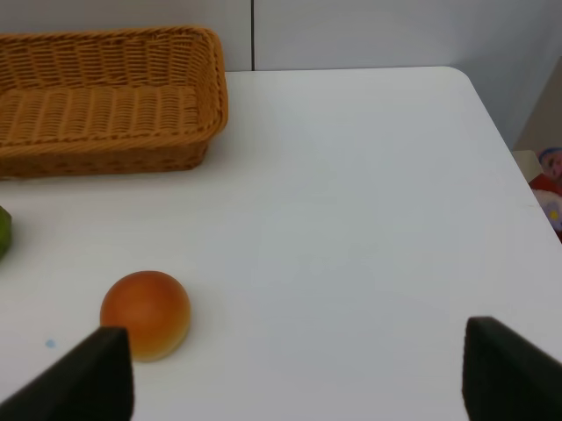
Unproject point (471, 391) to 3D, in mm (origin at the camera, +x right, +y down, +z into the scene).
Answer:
(40, 38, 115)

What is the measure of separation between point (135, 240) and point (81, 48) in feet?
0.848

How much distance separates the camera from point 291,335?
1.358ft

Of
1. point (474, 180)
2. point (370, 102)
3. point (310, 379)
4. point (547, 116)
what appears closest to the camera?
point (310, 379)

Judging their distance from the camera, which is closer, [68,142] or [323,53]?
[68,142]

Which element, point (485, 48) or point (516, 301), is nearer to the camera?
point (516, 301)

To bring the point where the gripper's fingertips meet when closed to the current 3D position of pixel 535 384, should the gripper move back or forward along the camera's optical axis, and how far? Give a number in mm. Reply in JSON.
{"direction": "back", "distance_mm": 32}

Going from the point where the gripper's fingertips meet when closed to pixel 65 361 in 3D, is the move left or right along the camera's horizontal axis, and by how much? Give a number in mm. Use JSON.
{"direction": "left", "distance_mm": 43}

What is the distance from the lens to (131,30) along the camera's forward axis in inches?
23.56

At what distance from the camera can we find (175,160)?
52.2 centimetres

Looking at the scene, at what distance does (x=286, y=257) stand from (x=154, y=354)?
14.2cm

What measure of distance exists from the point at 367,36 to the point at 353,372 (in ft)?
1.373

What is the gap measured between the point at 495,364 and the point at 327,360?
0.308 m

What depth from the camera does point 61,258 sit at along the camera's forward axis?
18.13 inches

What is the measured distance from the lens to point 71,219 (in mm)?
491

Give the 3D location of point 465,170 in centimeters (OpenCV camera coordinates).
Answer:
(18.8, -4.3, 55.4)

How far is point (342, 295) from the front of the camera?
0.441 meters

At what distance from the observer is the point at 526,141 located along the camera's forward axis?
1.347 metres

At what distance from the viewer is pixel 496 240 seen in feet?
1.597

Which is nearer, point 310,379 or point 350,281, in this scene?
point 310,379

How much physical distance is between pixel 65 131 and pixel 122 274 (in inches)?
7.98

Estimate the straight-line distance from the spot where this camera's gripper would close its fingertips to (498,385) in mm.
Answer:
42

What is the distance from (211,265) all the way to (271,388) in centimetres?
12.3

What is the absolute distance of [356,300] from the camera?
0.438 meters

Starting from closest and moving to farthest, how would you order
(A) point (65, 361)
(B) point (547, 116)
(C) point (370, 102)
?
1. (A) point (65, 361)
2. (C) point (370, 102)
3. (B) point (547, 116)

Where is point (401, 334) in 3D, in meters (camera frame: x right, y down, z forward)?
(0.092, 0.095, 0.416)

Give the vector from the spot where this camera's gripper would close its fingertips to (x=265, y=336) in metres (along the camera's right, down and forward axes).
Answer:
(-0.016, 0.066, 0.293)
